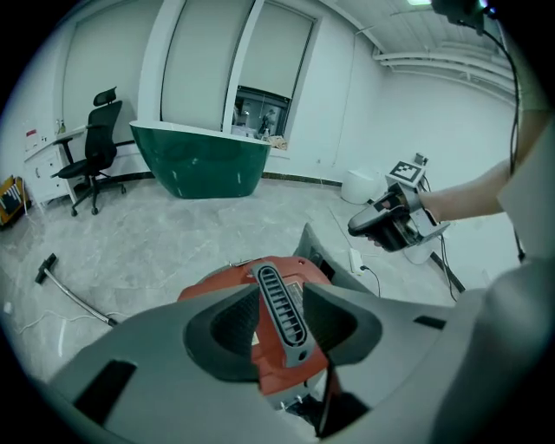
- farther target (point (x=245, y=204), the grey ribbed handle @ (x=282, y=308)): point (x=245, y=204)
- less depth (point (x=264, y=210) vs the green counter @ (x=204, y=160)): the green counter @ (x=204, y=160)
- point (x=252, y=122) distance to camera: 151 cm
